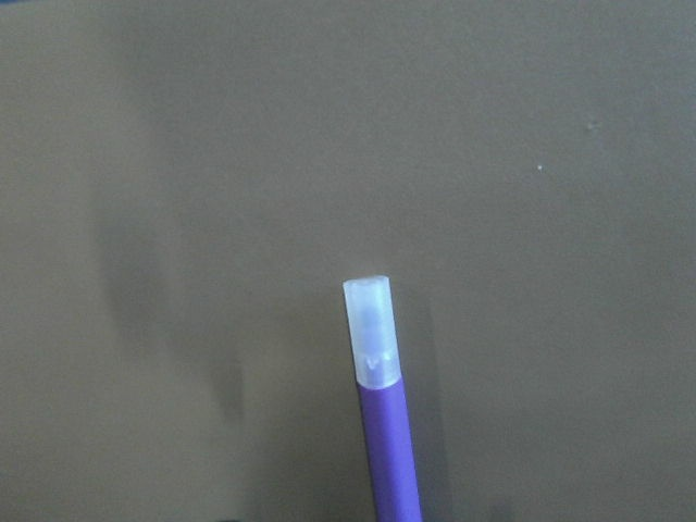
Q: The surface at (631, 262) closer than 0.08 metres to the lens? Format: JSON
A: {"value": false}
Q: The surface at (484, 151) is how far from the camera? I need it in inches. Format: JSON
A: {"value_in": 6.4}
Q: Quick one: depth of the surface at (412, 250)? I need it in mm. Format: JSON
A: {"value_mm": 172}
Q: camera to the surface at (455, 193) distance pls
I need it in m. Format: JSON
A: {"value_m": 0.167}
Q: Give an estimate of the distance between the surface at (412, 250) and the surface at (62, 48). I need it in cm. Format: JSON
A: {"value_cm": 14.0}
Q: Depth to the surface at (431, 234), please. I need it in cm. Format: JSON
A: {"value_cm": 17.0}
